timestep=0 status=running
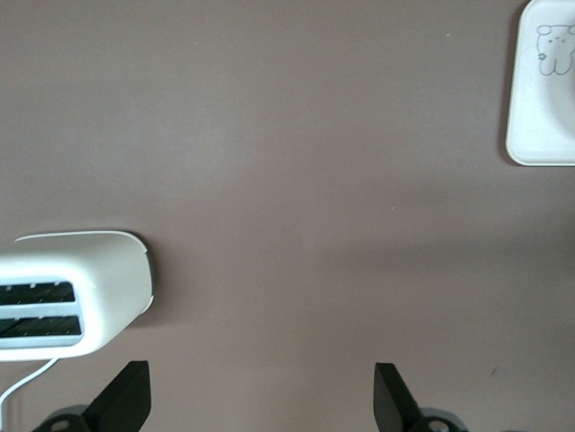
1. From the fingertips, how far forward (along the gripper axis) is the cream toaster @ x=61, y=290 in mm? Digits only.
321
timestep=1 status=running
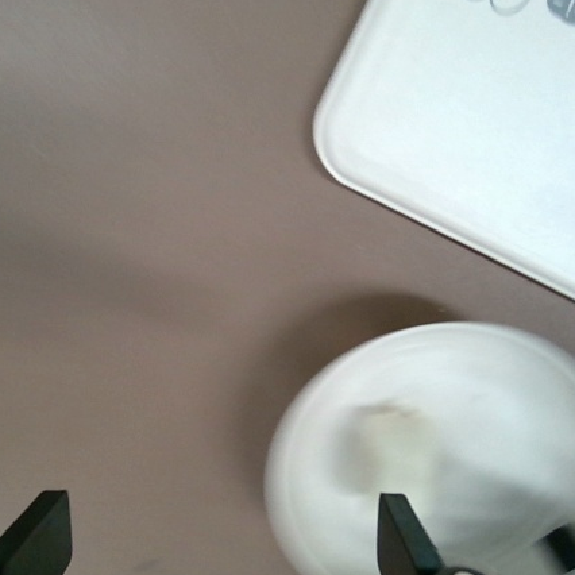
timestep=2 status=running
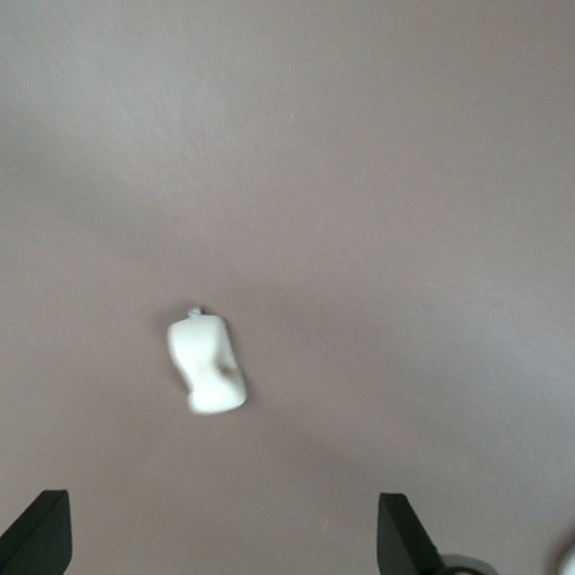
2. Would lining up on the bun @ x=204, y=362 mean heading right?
No
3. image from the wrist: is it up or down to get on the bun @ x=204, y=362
up
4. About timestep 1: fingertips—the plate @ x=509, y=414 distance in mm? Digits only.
269
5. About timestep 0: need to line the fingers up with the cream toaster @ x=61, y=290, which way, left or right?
left
